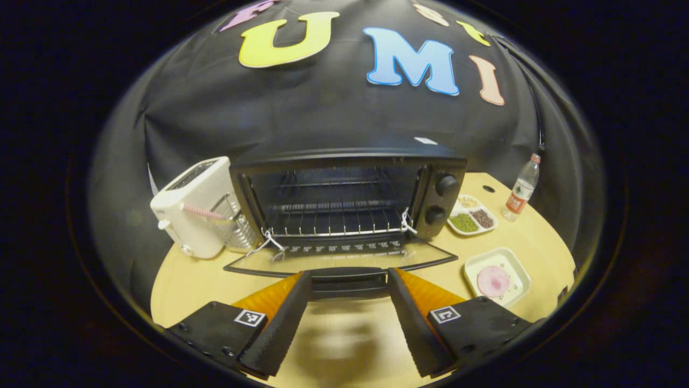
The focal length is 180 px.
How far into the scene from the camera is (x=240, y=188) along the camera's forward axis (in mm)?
213

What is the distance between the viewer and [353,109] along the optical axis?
453mm

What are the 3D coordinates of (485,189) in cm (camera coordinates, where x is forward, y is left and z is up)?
(48.5, -52.2, 3.0)

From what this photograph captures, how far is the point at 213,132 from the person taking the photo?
42.1 centimetres

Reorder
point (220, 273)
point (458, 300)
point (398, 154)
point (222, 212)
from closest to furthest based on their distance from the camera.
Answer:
point (458, 300)
point (398, 154)
point (220, 273)
point (222, 212)

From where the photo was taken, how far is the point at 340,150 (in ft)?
0.691

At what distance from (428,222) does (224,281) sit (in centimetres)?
39.7

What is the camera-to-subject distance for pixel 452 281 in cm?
22.1

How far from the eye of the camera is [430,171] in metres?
0.219

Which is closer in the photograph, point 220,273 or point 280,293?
point 280,293

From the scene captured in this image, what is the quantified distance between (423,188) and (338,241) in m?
0.191

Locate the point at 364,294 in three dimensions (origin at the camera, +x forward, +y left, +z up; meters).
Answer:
(0.136, -0.018, -0.103)

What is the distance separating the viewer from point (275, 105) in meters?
0.415

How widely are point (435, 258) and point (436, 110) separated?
20.65 inches

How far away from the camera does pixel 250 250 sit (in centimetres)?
30.2

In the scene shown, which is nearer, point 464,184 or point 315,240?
point 315,240

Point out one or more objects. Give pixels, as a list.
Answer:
- open oven (349, 199)

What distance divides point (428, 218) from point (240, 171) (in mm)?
296
